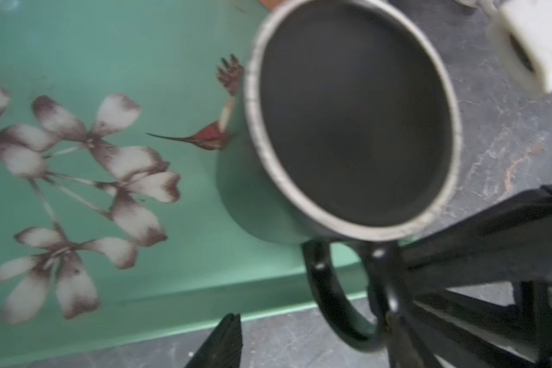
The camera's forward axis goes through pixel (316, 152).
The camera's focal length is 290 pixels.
[request] hey, could you tell me where the larger mug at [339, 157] is compared to the gripper's fingertips? i'd like x, y, z in cm, with the camera's axes being x forward, y left, z up.
[reply] -0.4, -0.7, 5.1
